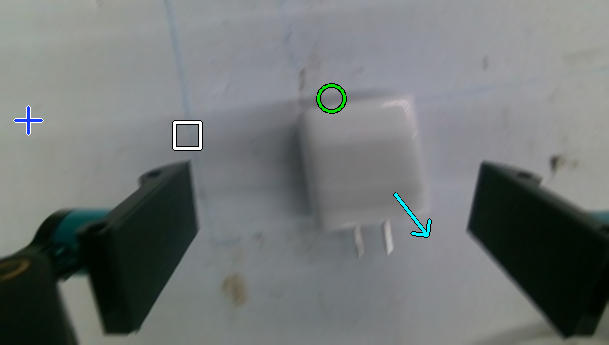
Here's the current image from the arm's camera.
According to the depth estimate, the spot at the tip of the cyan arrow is 14.7 cm from the camera.
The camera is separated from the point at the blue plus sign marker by 15.0 cm.
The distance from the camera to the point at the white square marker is 14.9 cm.
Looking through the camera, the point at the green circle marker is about 14.7 cm away.
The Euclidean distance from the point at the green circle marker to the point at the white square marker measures 7.1 cm.
